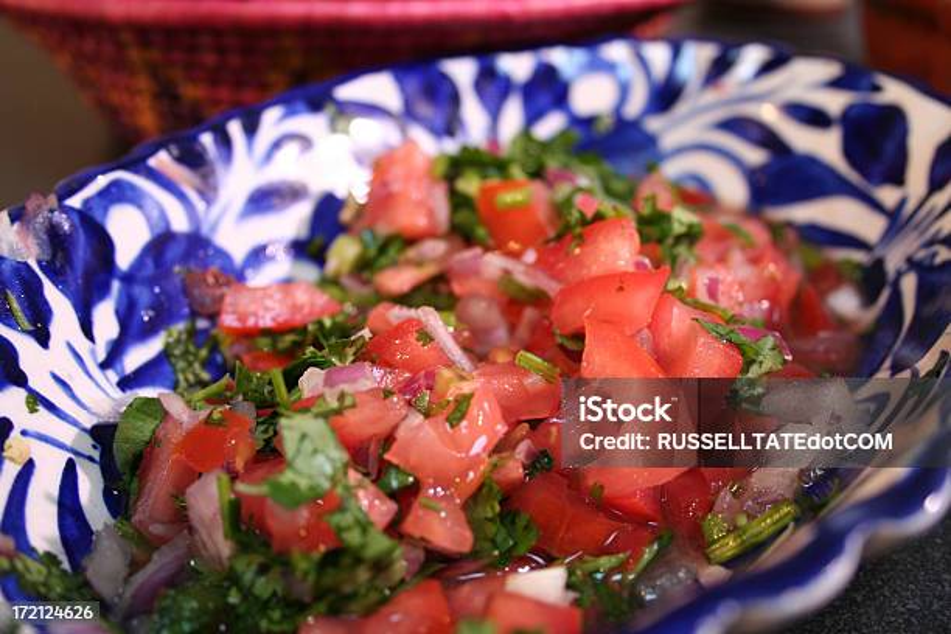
The chopped cilantro located at (498, 527) lies at a distance from the chopped onion located at (209, 521) of about five centimetres.
